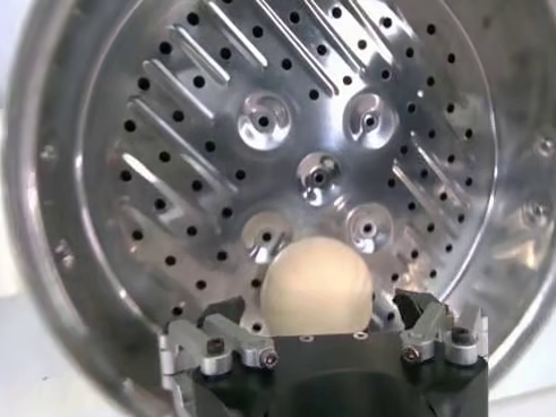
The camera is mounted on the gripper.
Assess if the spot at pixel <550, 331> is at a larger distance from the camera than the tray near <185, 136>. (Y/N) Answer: Y
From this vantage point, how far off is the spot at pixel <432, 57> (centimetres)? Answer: Roughly 24.6 centimetres from the viewpoint.
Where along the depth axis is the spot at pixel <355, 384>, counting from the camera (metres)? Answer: Estimated at 0.127 metres.
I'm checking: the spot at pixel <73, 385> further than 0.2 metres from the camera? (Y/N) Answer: Y
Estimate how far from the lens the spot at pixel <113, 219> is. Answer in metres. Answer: It's 0.224 metres away.
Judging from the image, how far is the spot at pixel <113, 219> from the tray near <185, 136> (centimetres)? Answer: It's about 6.4 centimetres.
